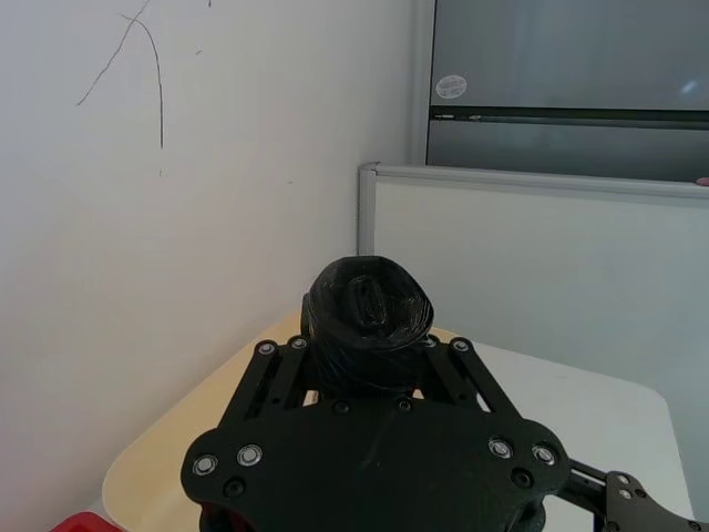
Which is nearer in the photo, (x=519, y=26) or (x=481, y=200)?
(x=481, y=200)

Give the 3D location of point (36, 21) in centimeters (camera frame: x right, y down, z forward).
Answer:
(-21.5, -15.9, 29.1)

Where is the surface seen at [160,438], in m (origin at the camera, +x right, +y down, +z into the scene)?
(-0.187, 0.170, 0.412)

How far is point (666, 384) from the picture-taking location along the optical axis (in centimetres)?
74.3

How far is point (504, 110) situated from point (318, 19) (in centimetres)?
51.7

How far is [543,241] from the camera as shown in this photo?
2.396ft

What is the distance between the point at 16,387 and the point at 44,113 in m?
0.204

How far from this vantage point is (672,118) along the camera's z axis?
33.21 inches

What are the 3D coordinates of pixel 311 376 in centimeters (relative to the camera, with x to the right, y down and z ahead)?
(-1.6, 4.1, 15.4)

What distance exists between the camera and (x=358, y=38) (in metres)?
0.693

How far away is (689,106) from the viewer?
828 millimetres

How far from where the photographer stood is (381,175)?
0.793 metres

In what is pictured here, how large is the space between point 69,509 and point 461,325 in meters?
0.657

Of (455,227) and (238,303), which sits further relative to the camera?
(455,227)

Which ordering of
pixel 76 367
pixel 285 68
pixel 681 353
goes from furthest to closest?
1. pixel 681 353
2. pixel 285 68
3. pixel 76 367

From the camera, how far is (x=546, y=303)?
768mm

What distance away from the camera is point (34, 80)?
297 millimetres

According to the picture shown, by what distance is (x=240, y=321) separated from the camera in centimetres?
57.5

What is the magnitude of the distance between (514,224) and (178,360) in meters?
0.558

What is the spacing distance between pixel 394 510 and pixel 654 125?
39.80 inches

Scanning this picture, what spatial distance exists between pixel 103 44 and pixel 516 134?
0.832m

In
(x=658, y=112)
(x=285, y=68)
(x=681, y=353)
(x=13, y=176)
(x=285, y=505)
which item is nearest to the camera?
(x=285, y=505)

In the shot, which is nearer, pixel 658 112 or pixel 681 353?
pixel 681 353
